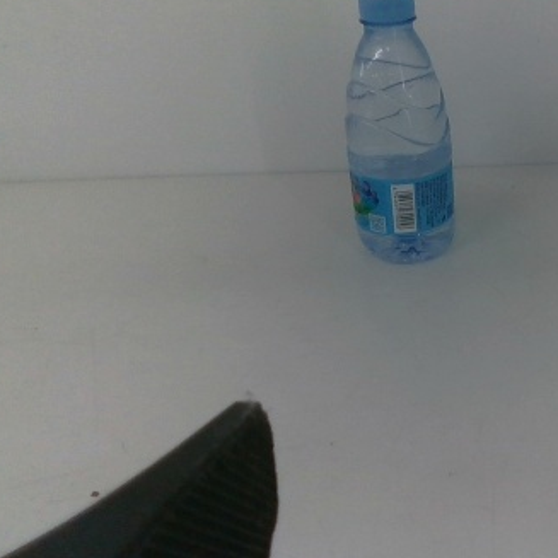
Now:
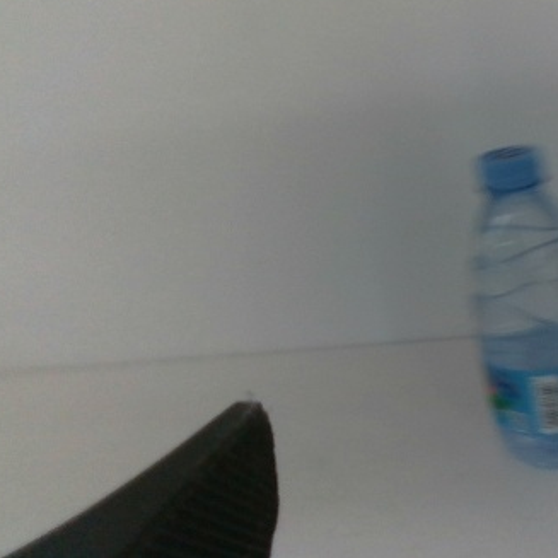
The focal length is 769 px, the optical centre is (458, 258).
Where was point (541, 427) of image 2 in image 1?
[395, 228]
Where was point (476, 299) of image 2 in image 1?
[349, 120]
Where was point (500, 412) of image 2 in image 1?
[362, 216]
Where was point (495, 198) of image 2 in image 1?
[369, 32]
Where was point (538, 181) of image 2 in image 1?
[407, 20]
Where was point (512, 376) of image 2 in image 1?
[375, 184]
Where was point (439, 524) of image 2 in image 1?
[309, 301]
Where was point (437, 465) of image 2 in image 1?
[308, 262]
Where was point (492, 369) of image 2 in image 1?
[358, 179]
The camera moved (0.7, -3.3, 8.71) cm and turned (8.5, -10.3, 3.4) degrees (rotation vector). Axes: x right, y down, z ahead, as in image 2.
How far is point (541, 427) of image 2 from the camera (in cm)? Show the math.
Match in image 1: (395, 228)
Lens distortion: small
Corrected for the turn = (395, 228) rotated by (-8.5, 10.3, -3.4) degrees = (536, 342)
Disparity in y = 342 - 427 = -85 px
Pixels from centre = 342 - 258 = 84 px
Depth = (focal length · move down - pixels from centre · move ahead) / disparity = (769 · (-3.3) - 84 · 8.71) / (-85) = (-2537.7 - 731.64) / (-85) = -3269.34 / (-85) = 38.5 cm
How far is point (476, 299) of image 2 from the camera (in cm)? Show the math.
Match in image 1: (349, 120)
Lens distortion: small
Corrected for the turn = (349, 120) rotated by (-8.5, 10.3, -3.4) degrees = (484, 239)
Disparity in y = 239 - 299 = -60 px
Pixels from centre = 239 - 258 = -19 px
Depth = (focal length · move down - pixels from centre · move ahead) / disparity = (769 · (-3.3) - (-19) · 8.71) / (-60) = (-2537.7 - (-165.49)) / (-60) = -2372.21 / (-60) = 39.5 cm
